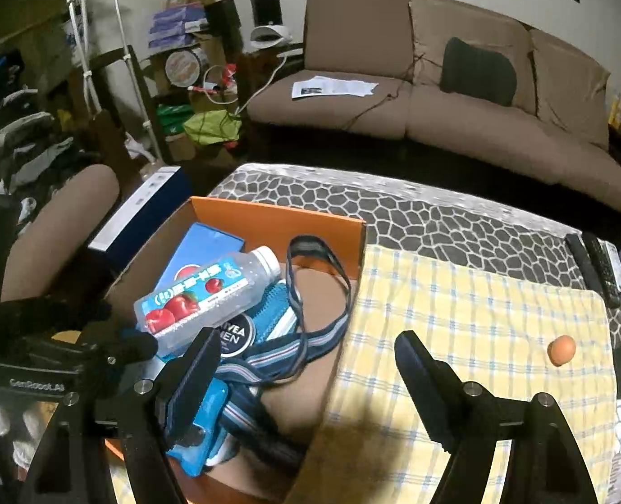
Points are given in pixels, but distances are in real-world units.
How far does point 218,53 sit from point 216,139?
2.182 ft

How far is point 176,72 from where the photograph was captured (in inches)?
46.47

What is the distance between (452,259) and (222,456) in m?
0.375

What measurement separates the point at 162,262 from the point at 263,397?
0.667 feet

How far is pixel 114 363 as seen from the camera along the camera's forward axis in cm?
11.7

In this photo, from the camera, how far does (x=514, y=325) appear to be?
0.280 m

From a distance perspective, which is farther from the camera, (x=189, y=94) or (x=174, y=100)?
(x=174, y=100)

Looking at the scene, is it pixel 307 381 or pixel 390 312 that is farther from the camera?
pixel 390 312

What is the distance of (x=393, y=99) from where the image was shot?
0.867 metres

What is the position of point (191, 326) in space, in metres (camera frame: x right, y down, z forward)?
(-0.113, 0.071, 0.239)

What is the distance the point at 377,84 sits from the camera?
3.162ft

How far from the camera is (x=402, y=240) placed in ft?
1.297

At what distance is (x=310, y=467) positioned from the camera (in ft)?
0.661

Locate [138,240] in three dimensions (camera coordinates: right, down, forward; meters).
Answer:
(-0.523, -0.037, 0.724)

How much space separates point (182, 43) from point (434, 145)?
1.421 metres

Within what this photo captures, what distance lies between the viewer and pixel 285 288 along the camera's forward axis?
301 mm
